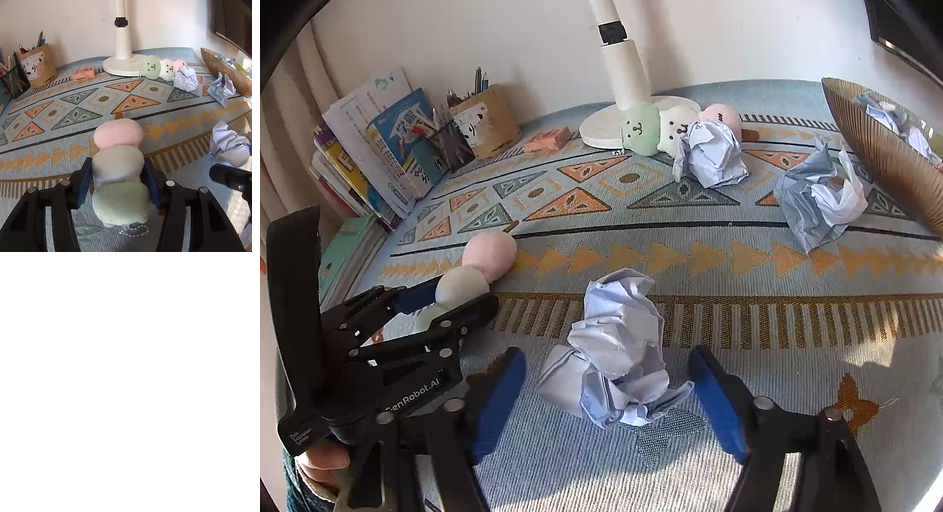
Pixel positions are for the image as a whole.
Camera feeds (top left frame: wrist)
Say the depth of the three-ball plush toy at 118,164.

0.097 meters

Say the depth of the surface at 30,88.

0.281 meters

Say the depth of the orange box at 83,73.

0.254 meters

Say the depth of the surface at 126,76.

0.265 meters

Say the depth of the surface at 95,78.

0.266 meters

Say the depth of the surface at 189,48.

0.386 meters

